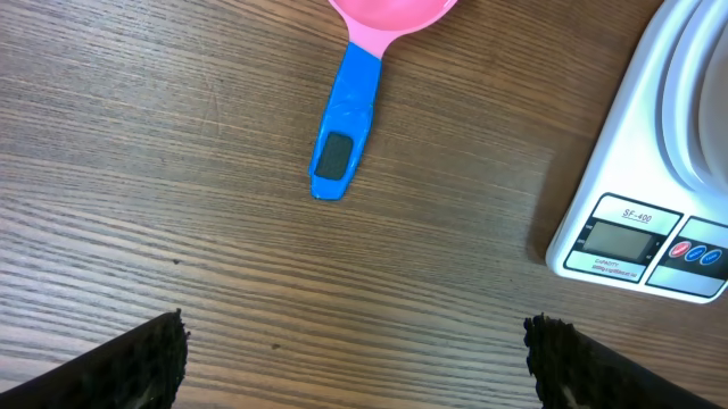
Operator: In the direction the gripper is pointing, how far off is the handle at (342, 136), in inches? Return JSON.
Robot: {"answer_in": 4.5}
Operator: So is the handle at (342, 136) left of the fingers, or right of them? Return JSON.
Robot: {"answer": "left"}
